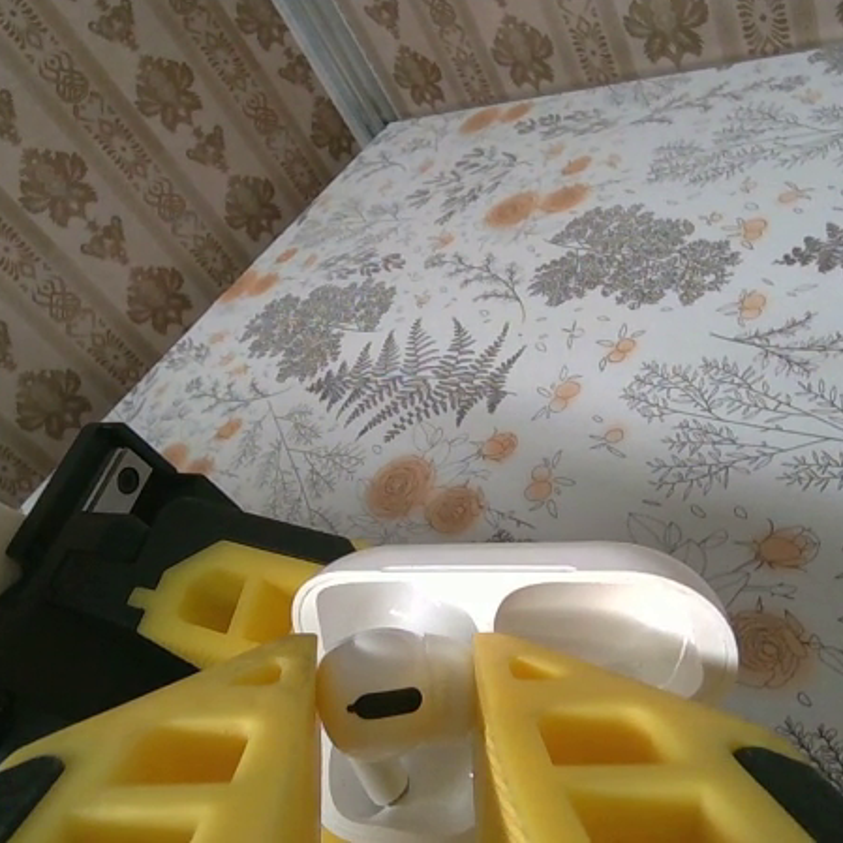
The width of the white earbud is 19 millimeters.
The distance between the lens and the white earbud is 84 millimeters.
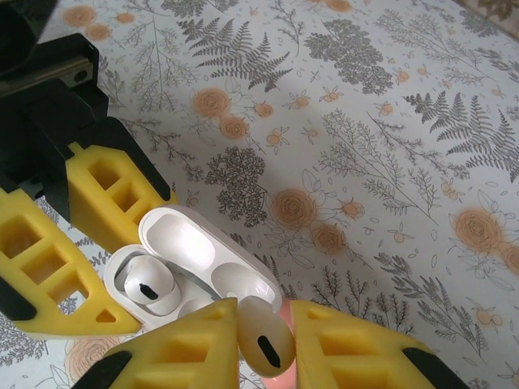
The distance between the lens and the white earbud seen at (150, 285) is 102 millimeters.
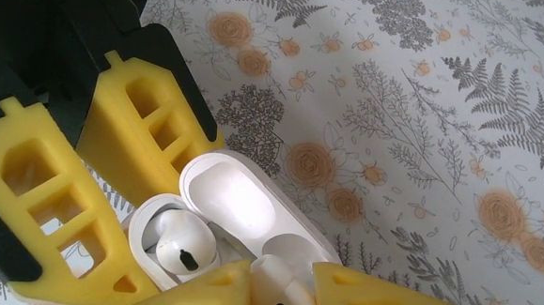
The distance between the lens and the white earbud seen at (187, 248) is 90 millimeters.
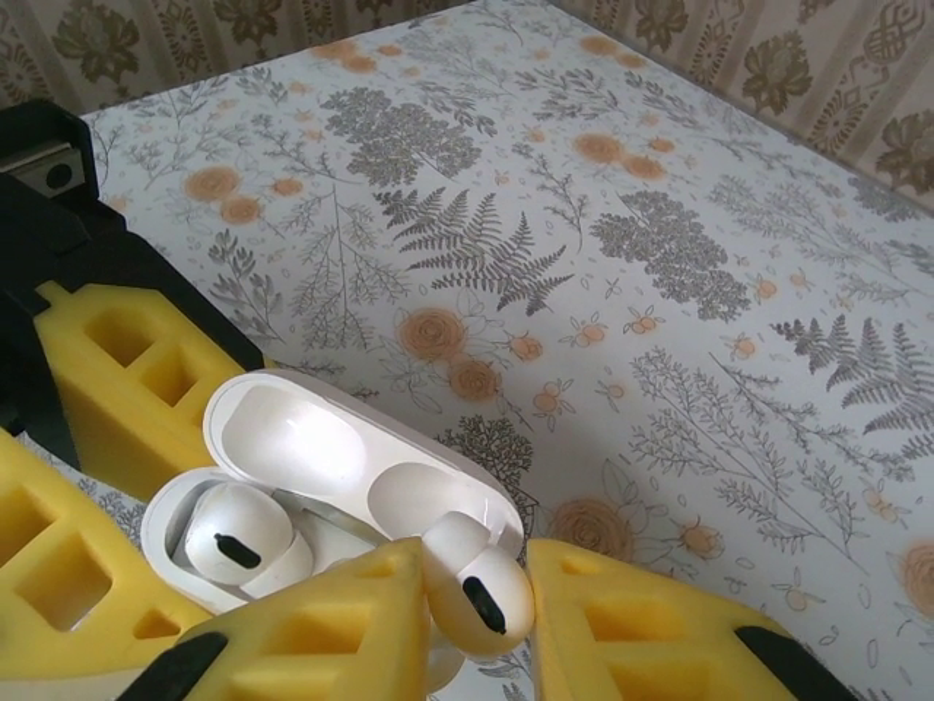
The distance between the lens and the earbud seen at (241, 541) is 88 millimeters.
